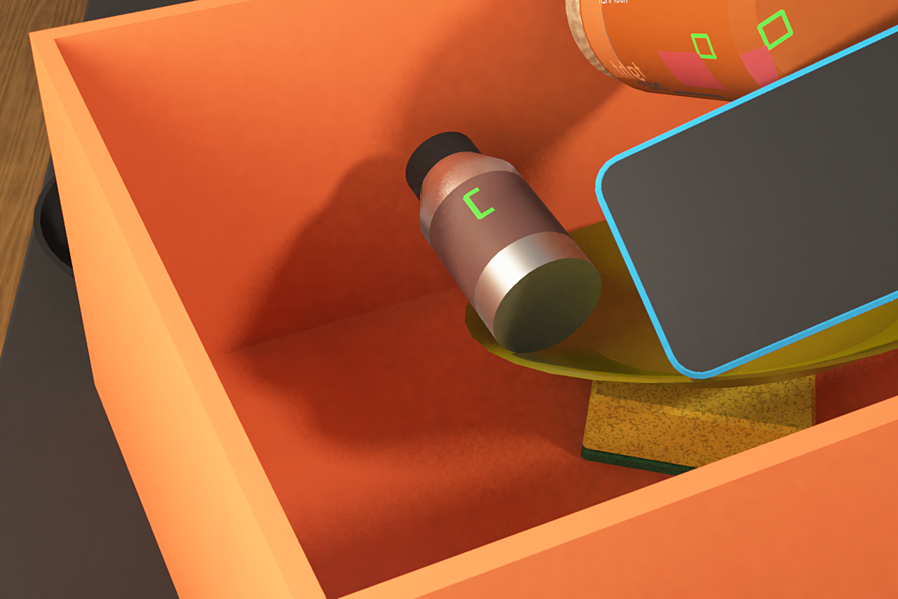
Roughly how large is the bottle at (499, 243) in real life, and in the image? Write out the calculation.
Physical size ≈ 9.4 cm
Endpoints: (424, 142), (569, 335)
Size in the image = sqrt((569 - 424)^2 + (335 - 142)^2) = 241 px
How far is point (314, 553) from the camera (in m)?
0.512
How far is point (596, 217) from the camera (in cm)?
63.9
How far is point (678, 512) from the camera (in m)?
0.326
